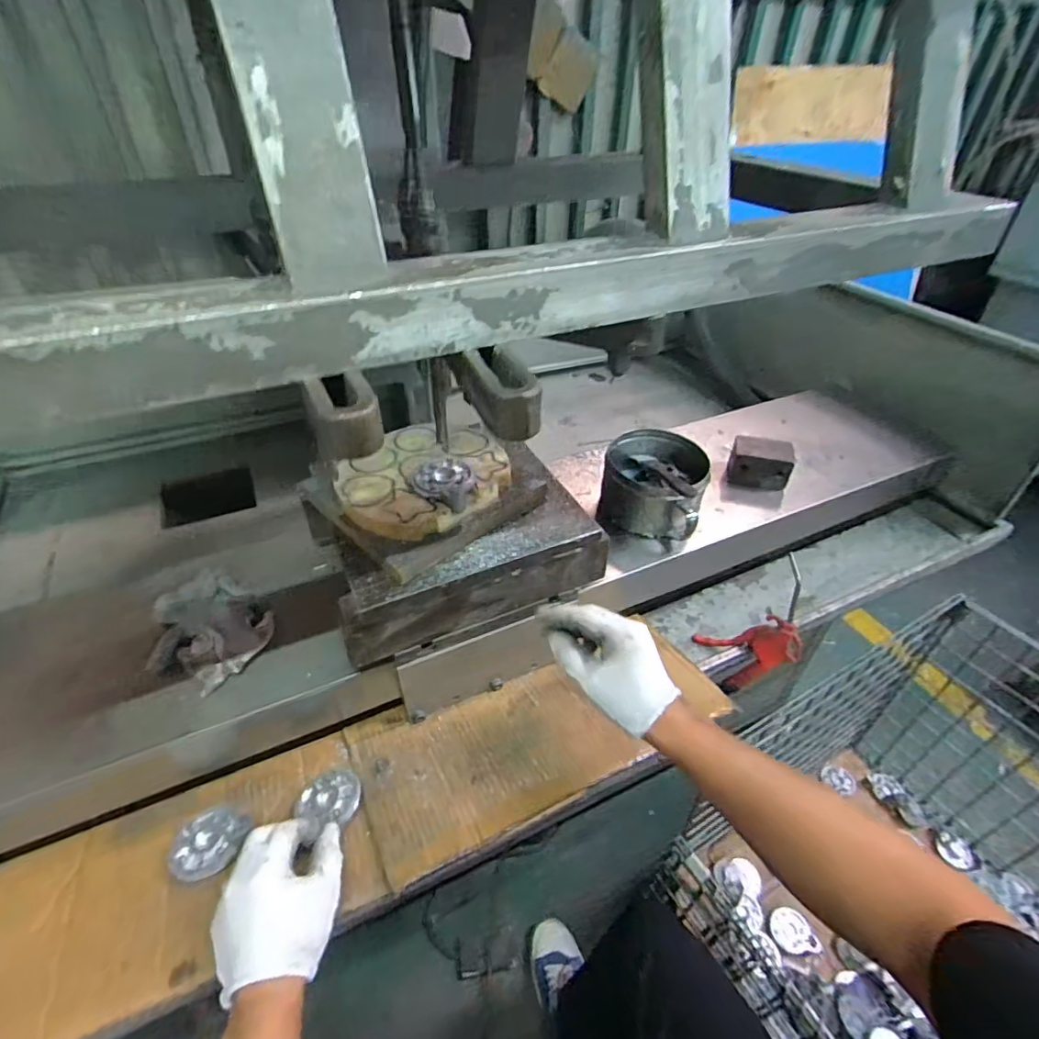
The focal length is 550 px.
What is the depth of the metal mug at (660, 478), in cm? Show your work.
Edges: (601, 481), (709, 481)
Actual span ≈ 14.6 cm
Apparent span = 709 − 601 = 108 px
Depth = focal length × actual span ÷ apparent span = 550 × 14.6 ÷ 108 = 74.4 cm
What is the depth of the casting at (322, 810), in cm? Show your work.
Edges: (294, 818), (360, 782)
Actual span ≈ 7.3 cm
Apparent span = √((360 − 294)² + (818 − 782)²) = 75 px
Depth = focal length × actual span ÷ apparent span = 550 × 7.3 ÷ 75 = 53.5 cm
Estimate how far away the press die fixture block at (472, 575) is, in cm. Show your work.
Edges: (339, 616), (608, 536)
Actual span ≈ 30.5 cm
Apparent span = √((608 − 339)² + (616 − 536)²) = 281 px
Depth = focal length × actual span ÷ apparent span = 550 × 30.5 ÷ 281 = 59.7 cm
